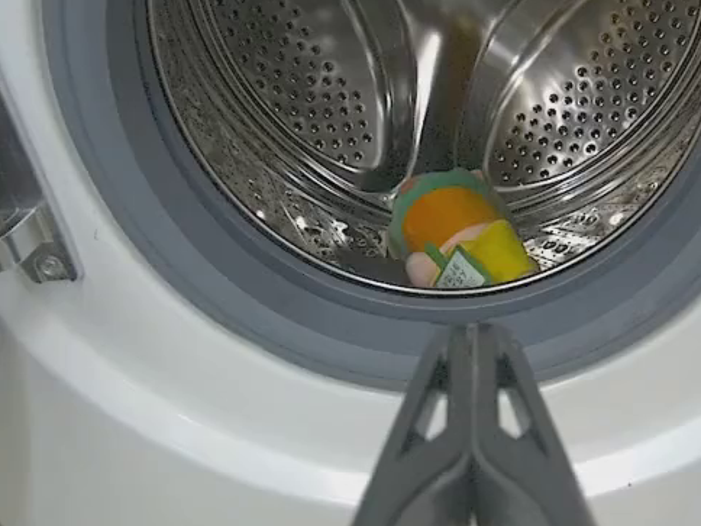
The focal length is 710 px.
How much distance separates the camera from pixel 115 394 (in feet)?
1.415

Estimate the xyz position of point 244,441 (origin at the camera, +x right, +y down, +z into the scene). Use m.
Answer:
(-0.064, 0.110, 0.449)

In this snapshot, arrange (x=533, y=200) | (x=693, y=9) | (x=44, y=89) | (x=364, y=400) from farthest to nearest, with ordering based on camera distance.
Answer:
(x=533, y=200), (x=693, y=9), (x=364, y=400), (x=44, y=89)

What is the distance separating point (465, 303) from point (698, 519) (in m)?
0.201

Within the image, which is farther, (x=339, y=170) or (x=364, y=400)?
(x=339, y=170)

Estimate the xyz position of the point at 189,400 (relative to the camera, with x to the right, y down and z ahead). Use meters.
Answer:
(-0.094, 0.083, 0.441)

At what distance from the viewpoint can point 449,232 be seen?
553 millimetres

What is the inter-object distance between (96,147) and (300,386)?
0.545 feet

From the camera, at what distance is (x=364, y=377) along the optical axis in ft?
1.361

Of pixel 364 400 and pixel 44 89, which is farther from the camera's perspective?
pixel 364 400

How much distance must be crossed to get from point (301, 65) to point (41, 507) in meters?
0.435

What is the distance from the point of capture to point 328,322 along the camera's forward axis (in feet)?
1.383

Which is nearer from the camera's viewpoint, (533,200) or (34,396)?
(34,396)

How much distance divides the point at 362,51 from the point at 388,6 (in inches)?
1.91

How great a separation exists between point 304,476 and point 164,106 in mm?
233

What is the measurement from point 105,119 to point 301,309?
0.467 ft

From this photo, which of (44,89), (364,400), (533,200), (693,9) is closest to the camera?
(44,89)

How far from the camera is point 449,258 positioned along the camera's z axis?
1.751 ft

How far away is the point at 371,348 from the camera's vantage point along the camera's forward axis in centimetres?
40.9

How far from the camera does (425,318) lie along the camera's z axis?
0.462m

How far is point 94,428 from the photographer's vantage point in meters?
0.436

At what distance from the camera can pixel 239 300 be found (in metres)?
0.398

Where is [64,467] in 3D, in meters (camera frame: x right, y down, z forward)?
(-0.170, 0.124, 0.457)
